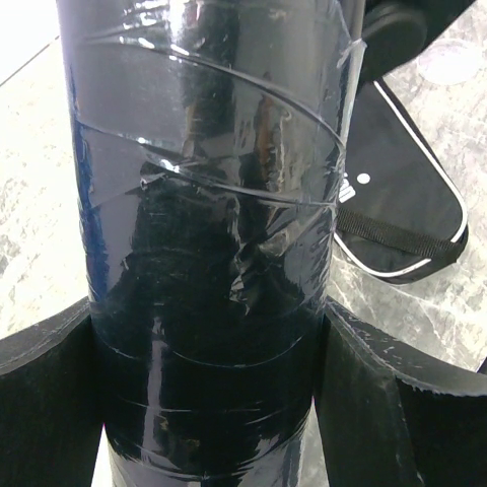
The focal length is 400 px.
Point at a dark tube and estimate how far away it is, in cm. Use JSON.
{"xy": [207, 117], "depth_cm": 7.3}
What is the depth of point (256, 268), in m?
0.084
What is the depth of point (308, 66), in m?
0.075
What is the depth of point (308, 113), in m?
0.079
